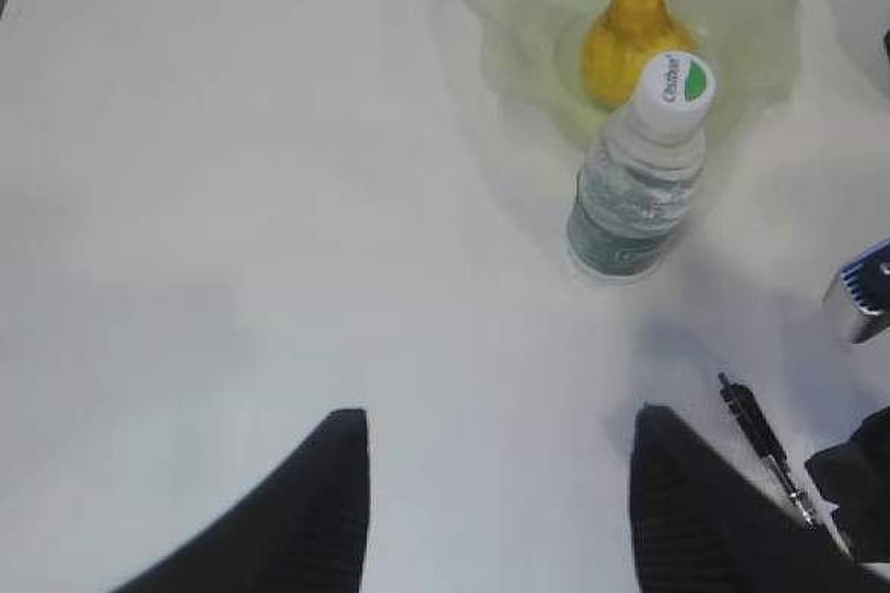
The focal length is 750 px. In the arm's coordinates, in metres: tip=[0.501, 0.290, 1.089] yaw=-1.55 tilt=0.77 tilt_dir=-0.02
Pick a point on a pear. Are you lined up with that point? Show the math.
Pear: pixel (624, 44)
Going straight down, the gripper lands at: (473, 548)
Error right in the picture: about 0.089 m
Error up in the picture: about 0.288 m
Picture right, in the arm's axes = (cos(yaw), sin(yaw)) = (cos(-1.55), sin(-1.55)) = (0.021, -1.000)
Picture up, in the arm's axes = (-sin(yaw), cos(yaw)) = (1.000, 0.021)
Move = error right * picture right + error up * picture up = 0.089 * (0.021, -1.000) + 0.288 * (1.000, 0.021) = (0.290, -0.083) m
Goal = tip + move = (0.501, 0.290) + (0.290, -0.083) = (0.791, 0.207) m
Distance to move = sqrt(0.290^2 + (-0.083)^2) = 0.302 m
Lined up (within 0.02 m)? 0.302 >= 0.02, so no
